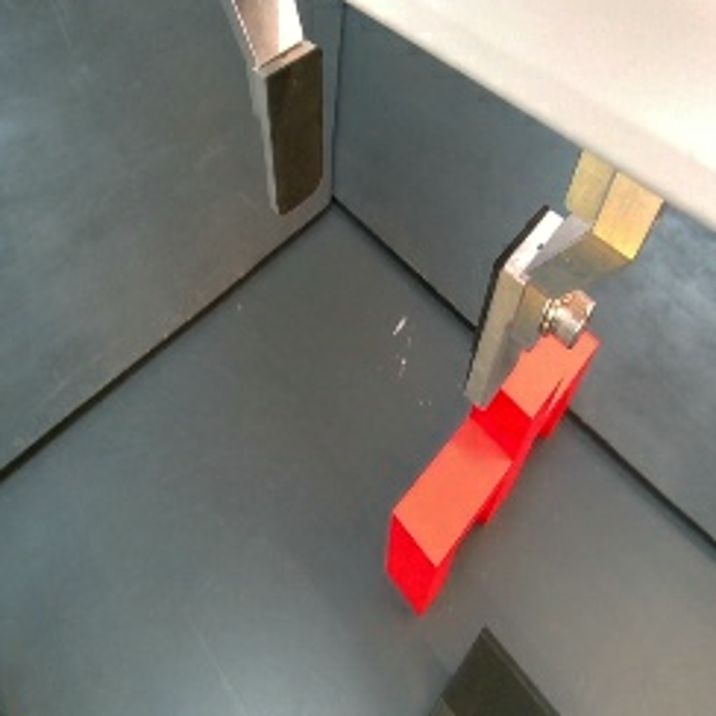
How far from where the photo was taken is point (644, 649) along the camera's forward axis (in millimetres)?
267

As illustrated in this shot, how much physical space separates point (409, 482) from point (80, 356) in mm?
245

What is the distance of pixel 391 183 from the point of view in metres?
0.411

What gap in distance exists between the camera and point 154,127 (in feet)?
1.143

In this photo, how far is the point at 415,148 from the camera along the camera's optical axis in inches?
15.76

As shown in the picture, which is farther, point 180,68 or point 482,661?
point 180,68

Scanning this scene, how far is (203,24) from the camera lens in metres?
0.366

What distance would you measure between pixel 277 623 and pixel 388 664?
6.8 cm

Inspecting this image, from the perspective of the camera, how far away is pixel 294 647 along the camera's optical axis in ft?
0.870

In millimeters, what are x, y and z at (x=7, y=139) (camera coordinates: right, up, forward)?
(-232, 109, 300)

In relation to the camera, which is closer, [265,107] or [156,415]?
[265,107]

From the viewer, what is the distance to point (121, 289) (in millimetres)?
341

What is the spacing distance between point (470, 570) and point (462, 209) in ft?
0.695

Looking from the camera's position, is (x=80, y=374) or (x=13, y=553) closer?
(x=13, y=553)

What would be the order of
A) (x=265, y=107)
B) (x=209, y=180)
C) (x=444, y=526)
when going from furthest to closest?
(x=209, y=180), (x=444, y=526), (x=265, y=107)

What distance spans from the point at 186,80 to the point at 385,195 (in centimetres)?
17.8

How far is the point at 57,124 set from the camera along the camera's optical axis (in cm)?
31.5

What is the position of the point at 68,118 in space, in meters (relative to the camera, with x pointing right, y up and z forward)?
(-0.203, 0.126, 0.318)

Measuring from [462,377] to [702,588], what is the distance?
179mm

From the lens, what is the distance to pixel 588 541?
0.974 ft

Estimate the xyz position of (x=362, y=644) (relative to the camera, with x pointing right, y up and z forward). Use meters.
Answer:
(0.003, -0.126, 0.267)

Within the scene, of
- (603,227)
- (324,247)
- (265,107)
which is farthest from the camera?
(324,247)

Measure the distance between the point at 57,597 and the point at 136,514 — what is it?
0.181ft
